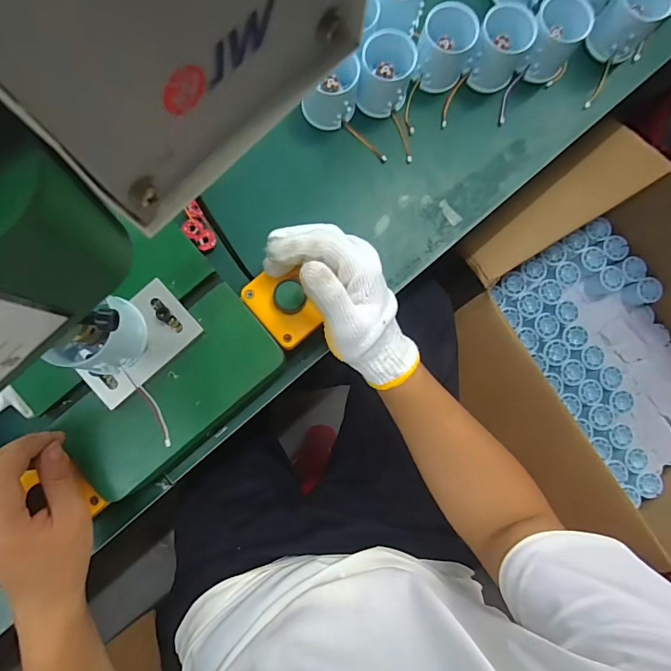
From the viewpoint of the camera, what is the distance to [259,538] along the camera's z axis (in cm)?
50.7

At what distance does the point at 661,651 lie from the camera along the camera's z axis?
23.2 centimetres

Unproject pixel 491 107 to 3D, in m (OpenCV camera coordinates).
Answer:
(0.164, -0.241, 0.479)

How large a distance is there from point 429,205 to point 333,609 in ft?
1.384

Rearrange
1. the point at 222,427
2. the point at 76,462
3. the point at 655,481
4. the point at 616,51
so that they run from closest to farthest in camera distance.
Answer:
the point at 76,462
the point at 222,427
the point at 616,51
the point at 655,481

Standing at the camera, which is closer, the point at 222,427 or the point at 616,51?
the point at 222,427

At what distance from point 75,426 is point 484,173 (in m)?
0.467

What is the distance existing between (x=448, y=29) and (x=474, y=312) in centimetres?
43.4

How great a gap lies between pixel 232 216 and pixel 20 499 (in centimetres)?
30.3

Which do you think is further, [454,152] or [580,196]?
[580,196]

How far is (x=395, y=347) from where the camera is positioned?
0.372 metres

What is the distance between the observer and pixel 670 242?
953 millimetres

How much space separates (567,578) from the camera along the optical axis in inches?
12.28

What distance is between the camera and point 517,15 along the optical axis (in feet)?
1.455

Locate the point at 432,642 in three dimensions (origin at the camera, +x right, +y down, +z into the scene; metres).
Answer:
(0.074, 0.241, 0.317)

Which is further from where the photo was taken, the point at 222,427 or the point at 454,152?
the point at 454,152

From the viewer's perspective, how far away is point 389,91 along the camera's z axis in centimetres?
43.9

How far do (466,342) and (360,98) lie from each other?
1.518 ft

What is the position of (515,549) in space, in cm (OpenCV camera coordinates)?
(15.3, 18.6, 36.0)

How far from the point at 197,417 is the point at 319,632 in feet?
0.777

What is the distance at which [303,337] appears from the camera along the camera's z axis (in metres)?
0.362

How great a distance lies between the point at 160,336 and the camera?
13.06 inches

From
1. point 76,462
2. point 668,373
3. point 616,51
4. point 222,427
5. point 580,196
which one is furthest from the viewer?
point 668,373
